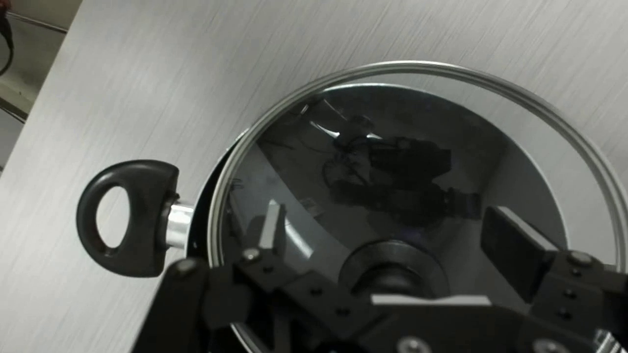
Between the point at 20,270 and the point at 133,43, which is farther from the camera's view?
the point at 20,270

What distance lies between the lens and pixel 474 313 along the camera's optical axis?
0.09 meters

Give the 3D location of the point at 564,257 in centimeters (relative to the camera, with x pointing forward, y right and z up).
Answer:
(11.6, 8.1, -2.6)

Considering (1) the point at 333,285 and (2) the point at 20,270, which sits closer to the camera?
(1) the point at 333,285

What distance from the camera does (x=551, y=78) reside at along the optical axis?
0.31 meters

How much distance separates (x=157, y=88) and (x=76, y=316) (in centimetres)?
26.1

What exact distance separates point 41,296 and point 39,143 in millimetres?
164

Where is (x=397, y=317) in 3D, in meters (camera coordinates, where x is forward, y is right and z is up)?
(0.084, 0.019, -0.033)

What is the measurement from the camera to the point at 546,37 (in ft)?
1.01

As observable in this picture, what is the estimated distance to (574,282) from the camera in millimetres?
97

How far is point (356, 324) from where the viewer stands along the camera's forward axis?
0.08 m

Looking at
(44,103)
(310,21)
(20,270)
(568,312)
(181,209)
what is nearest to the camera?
(568,312)

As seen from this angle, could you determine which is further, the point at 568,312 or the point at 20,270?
the point at 20,270

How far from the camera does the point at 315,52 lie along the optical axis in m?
0.32

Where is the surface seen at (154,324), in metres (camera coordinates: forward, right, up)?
(0.086, -0.038, -0.035)

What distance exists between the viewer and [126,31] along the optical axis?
0.33 meters

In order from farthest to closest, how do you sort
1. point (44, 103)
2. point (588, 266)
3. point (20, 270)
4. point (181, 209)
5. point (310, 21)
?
point (20, 270) > point (44, 103) > point (310, 21) > point (181, 209) > point (588, 266)

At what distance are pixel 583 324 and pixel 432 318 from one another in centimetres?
3.2

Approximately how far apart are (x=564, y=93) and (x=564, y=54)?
3.3 centimetres

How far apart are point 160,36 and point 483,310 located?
34.1 centimetres

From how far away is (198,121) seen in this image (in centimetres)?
34.1

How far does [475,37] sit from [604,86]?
0.12 meters

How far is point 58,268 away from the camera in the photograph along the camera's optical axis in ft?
1.24
